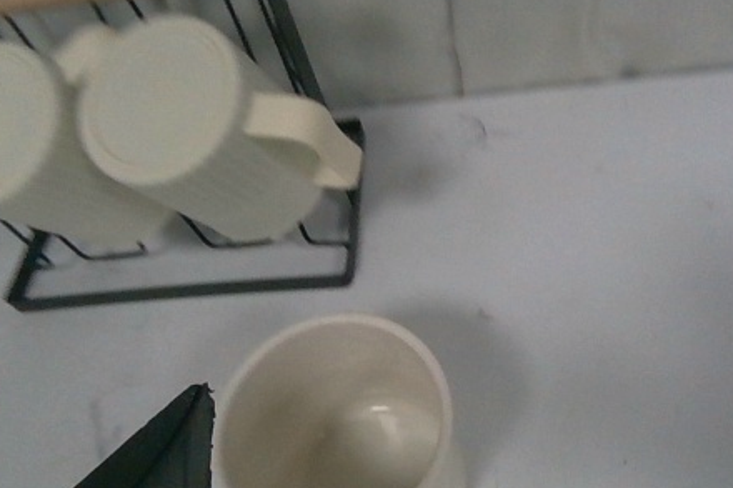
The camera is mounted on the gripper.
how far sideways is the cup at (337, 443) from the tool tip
4.1 cm left.

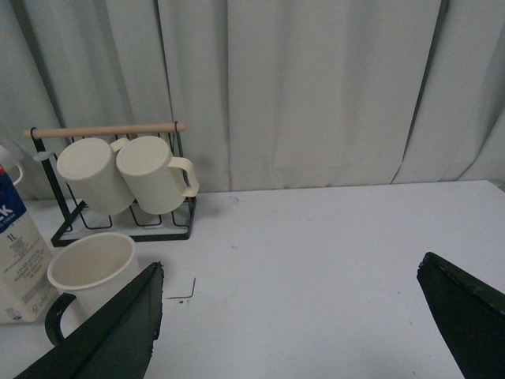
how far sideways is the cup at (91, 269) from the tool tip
21.5 cm left.

